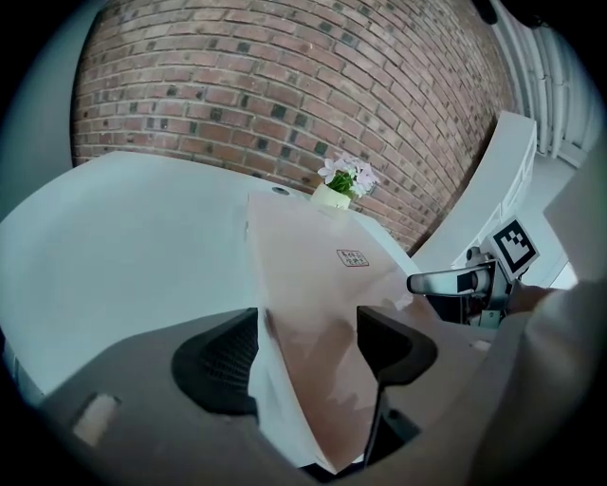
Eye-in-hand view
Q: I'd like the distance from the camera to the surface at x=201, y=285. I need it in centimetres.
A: Approximately 14.6 centimetres.
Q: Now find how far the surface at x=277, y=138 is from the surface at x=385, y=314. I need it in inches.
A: Approximately 20.5 inches.
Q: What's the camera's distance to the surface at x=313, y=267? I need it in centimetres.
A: Approximately 12.0 centimetres.
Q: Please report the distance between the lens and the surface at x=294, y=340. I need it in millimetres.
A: Approximately 77 millimetres.
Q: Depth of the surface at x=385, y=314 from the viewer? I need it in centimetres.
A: Approximately 6.7 centimetres.
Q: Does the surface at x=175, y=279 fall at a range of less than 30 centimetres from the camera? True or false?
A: True.
